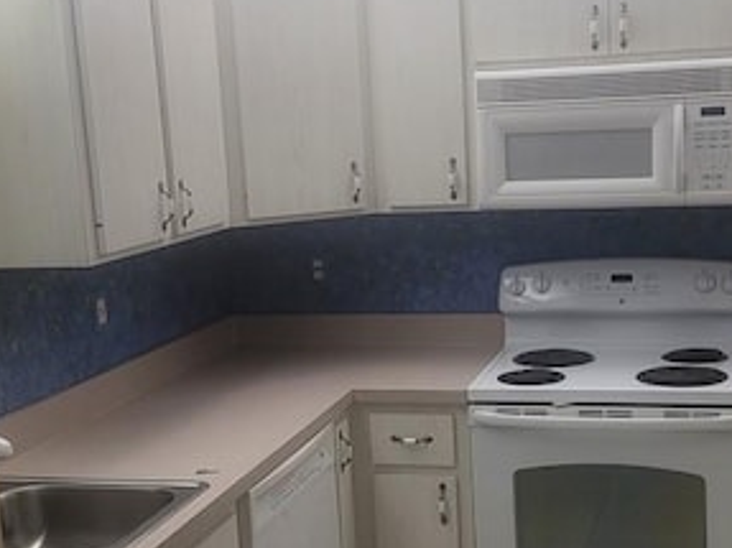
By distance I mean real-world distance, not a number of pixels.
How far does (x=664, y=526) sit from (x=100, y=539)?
4.99 feet

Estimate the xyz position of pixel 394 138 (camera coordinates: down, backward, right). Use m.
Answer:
(-0.40, -3.57, 0.08)

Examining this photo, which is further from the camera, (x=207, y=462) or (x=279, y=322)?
(x=279, y=322)

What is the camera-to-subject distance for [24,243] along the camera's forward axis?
2.63 metres

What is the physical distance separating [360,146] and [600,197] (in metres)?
0.72

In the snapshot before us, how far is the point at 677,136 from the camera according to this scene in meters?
3.28

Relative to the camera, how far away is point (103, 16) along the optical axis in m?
2.69

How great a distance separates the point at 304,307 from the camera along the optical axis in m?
4.10

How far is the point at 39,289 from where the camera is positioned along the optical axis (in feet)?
9.85

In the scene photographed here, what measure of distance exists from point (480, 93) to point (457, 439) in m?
0.99

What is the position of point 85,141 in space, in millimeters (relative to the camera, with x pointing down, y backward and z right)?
(-283, -2596, -599)

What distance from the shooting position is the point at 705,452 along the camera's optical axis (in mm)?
3130

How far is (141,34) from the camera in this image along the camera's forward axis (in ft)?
9.42

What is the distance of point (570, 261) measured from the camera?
3826mm

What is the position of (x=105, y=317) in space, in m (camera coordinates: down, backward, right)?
(0.12, -3.34, -0.72)

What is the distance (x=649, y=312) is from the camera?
12.2ft

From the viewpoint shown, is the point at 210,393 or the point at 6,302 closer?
the point at 6,302

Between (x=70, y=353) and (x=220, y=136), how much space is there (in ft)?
2.31

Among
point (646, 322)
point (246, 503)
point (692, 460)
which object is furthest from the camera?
point (646, 322)

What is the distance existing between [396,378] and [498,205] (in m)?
0.59

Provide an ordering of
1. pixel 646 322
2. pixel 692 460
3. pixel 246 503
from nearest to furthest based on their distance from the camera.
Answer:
pixel 246 503 → pixel 692 460 → pixel 646 322

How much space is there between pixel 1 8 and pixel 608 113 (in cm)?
164
